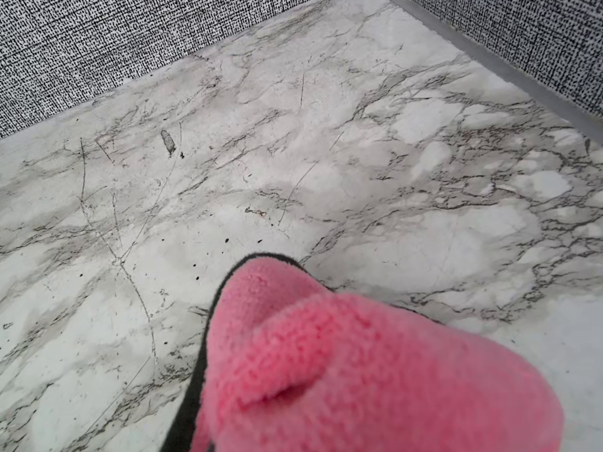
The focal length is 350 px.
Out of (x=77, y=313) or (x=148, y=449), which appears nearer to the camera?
(x=148, y=449)

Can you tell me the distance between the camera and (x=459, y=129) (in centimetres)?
29.5

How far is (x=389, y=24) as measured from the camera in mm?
401

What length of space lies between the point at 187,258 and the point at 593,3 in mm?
377

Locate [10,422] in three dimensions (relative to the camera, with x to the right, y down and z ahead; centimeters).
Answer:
(-19.7, 12.4, 21.4)

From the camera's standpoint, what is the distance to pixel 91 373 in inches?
8.85

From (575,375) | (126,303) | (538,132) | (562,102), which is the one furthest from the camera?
(562,102)

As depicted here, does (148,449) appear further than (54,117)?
No

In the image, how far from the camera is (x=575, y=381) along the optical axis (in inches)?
7.39

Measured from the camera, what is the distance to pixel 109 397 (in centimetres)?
21.4

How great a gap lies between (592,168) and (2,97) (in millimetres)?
599

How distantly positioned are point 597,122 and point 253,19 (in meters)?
0.37

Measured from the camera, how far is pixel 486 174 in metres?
0.27

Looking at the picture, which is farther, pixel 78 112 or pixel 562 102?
pixel 78 112

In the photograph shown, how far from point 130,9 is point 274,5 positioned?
0.17 metres

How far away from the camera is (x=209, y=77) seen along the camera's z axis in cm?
41.3

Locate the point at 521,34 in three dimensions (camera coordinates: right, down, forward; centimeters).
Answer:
(21.8, -18.0, 38.4)

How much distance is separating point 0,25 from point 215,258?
0.37 meters

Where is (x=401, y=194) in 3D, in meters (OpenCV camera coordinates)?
(0.071, -0.022, 0.268)

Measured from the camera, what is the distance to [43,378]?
0.23 metres

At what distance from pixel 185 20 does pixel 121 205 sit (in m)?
0.24

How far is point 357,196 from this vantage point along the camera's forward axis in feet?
0.90

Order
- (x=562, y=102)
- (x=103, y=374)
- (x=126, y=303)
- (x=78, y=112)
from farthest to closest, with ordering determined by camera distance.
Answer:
1. (x=78, y=112)
2. (x=562, y=102)
3. (x=126, y=303)
4. (x=103, y=374)
